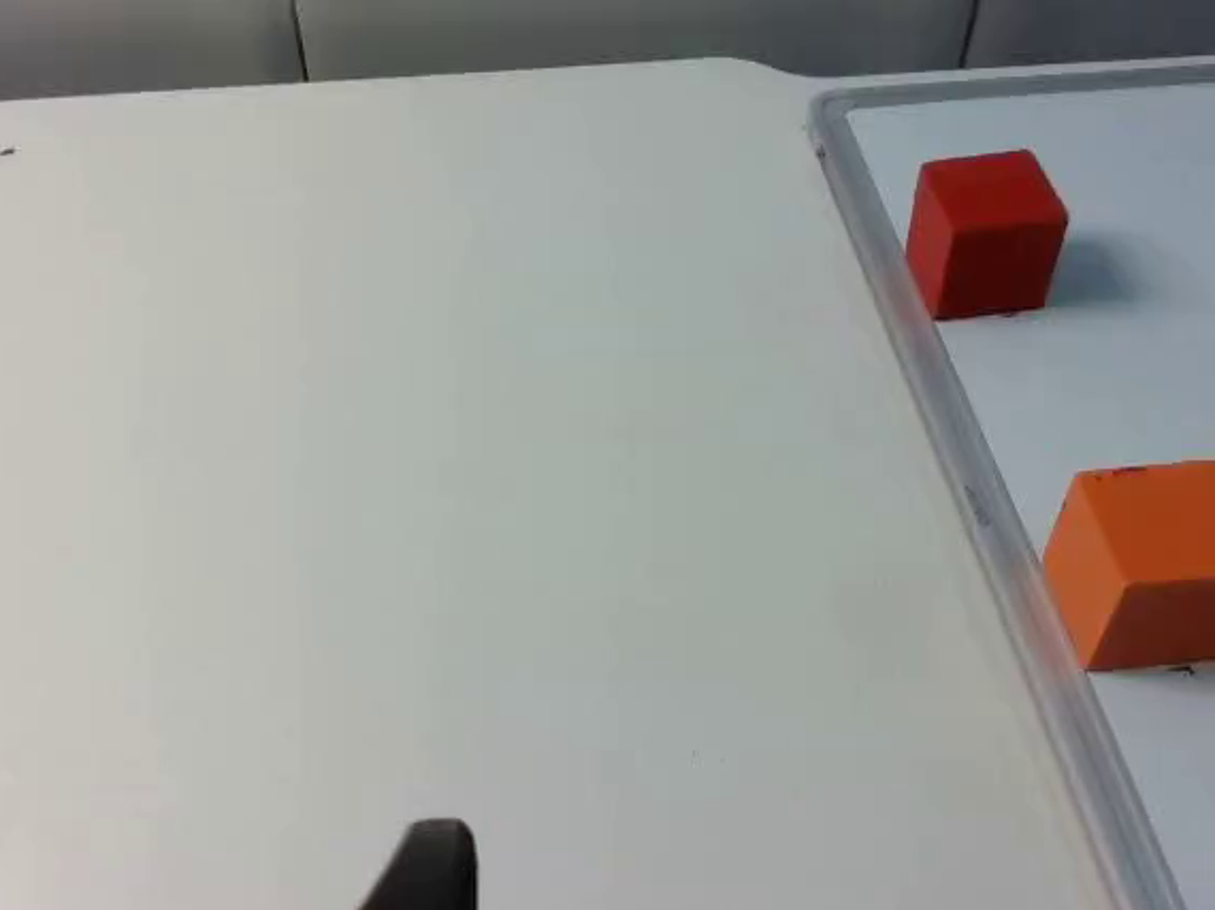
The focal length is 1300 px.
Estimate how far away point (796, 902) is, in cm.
41.4
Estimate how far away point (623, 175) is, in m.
0.674
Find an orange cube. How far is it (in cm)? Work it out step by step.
Position in the image: (1132, 542)
Opposite edges: (1129, 467), (1129, 665)
Apparent size = 665 - 467 = 198 px
Actual size: about 6.8 cm
Distance from the camera = focal length * actual size / apparent size = 1300 * 6.8 / 198 = 44.6 cm
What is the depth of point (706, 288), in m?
0.613
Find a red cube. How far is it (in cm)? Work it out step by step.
Position in the image: (990, 218)
Opposite edges: (907, 244), (1066, 224)
Apparent size = sqrt((1066 - 907)^2 + (244 - 224)^2) = 160 px
Actual size: about 7.0 cm
Distance from the camera = focal length * actual size / apparent size = 1300 * 7.0 / 160 = 56.9 cm
